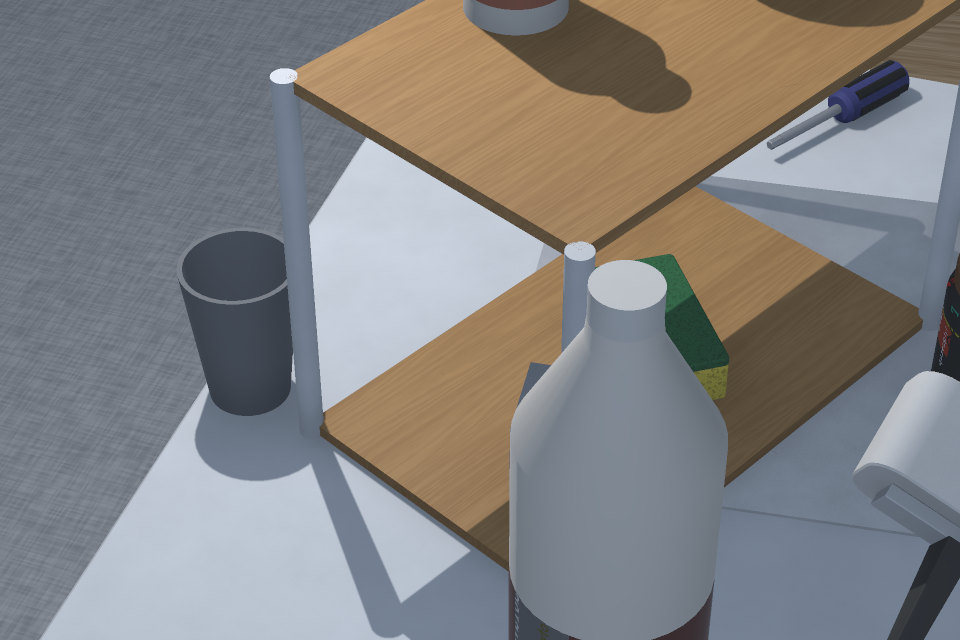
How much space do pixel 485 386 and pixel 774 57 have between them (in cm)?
27.4

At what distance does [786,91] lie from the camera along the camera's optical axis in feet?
3.266

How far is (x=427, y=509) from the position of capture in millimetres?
1112

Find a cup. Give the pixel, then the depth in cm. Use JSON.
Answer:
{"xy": [242, 329], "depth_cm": 112.3}

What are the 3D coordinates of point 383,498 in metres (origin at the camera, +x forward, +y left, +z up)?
(1.125, 0.053, -0.098)

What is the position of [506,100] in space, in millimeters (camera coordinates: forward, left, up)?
(991, -13, 106)

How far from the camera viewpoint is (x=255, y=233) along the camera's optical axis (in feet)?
3.794

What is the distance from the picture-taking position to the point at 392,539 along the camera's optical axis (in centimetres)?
110.2

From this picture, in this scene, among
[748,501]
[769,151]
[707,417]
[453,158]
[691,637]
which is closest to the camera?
[707,417]

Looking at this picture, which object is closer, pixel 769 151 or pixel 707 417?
pixel 707 417

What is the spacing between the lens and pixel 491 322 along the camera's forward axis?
48.14 inches

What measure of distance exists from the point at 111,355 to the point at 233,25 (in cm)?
77.8

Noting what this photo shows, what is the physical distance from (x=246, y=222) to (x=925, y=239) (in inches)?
64.76

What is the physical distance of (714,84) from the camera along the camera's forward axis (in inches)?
39.38

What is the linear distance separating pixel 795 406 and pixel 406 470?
0.740ft

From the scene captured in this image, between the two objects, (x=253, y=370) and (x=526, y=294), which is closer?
(x=253, y=370)

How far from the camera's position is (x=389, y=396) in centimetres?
117.4

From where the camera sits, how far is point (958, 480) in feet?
2.401
